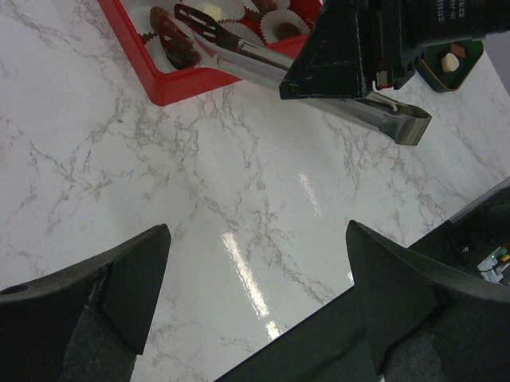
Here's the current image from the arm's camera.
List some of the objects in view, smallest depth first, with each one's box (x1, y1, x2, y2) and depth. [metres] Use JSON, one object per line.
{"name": "red box", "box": [98, 0, 321, 106], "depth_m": 0.327}
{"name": "white paper cup", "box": [144, 37, 177, 73], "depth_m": 0.352}
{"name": "brown chocolate", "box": [150, 6, 170, 33], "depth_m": 0.369}
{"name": "white paper cup", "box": [221, 21, 264, 46], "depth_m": 0.397}
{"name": "white paper cup", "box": [261, 10, 310, 44], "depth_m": 0.424}
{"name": "brown chocolate", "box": [275, 22, 302, 41], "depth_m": 0.435}
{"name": "white chocolate", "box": [441, 53, 460, 72], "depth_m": 0.545}

